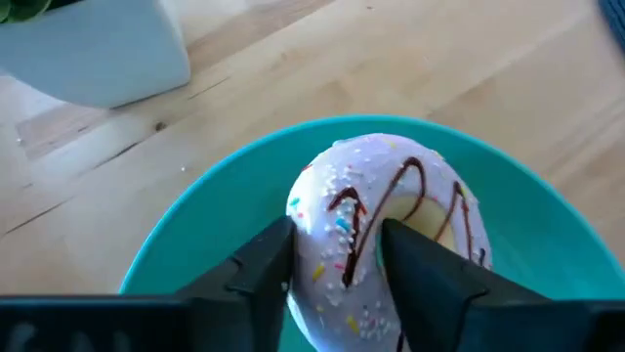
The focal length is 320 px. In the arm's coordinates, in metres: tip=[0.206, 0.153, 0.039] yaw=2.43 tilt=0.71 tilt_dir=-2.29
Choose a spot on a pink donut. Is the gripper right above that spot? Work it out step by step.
Pink donut: pixel (376, 174)
Going straight down, the gripper lands at: (343, 234)
Gap right in the picture ≈ 0.009 m
Gap up in the picture ≈ 0.016 m
Picture right, in the arm's axes = (cos(yaw), sin(yaw)) = (cos(2.43), sin(2.43)) = (-0.757, 0.653)
Picture up, in the arm's axes = (-sin(yaw), cos(yaw)) = (-0.653, -0.757)
Move = gap right × picture right + gap up × picture up = 0.009 × (-0.757, 0.653) + 0.016 × (-0.653, -0.757) = (-0.017, -0.006) m
New position = tip + move = (0.206, 0.153) + (-0.017, -0.006) = (0.189, 0.147) m
Distance to move = √((-0.017)² + (-0.006)²) = 0.018 m
Lined up (within 0.02 m)? 0.018 < 0.02, so yes
